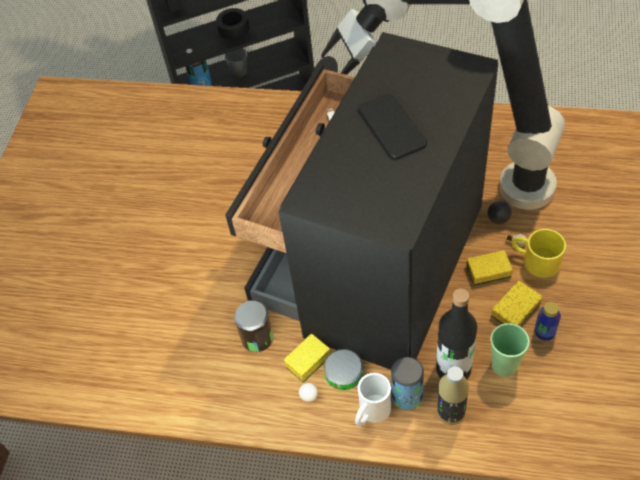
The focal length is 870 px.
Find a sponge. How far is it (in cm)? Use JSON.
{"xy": [489, 267], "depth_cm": 199.0}
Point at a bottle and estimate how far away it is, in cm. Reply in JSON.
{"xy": [452, 397], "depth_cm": 170.7}
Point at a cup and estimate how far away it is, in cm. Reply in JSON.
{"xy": [510, 345], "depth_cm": 186.0}
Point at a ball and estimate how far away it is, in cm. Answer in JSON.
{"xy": [308, 392], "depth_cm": 183.7}
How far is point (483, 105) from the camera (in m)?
1.727
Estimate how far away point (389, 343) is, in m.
1.797
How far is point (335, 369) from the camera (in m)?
1.866
